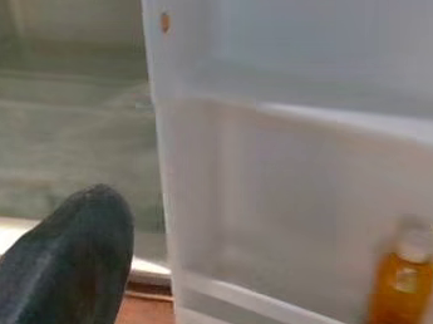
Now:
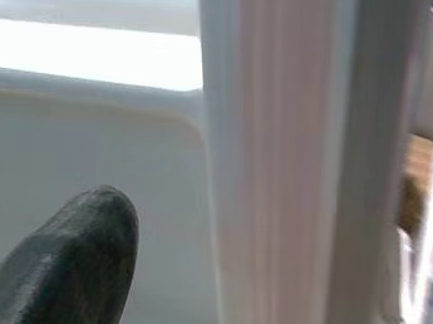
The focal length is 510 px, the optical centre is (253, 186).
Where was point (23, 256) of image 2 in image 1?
on the gripper
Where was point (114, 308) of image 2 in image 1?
on the gripper
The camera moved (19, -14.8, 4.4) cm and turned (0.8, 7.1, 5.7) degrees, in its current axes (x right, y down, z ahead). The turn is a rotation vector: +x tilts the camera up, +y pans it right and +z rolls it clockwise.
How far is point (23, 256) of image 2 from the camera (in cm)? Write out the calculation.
Match in image 1: it moves with the camera, so can't triangulate
Depth: about 7.1 cm
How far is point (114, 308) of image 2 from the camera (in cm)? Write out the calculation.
Match in image 1: it moves with the camera, so can't triangulate
Depth: about 9.0 cm
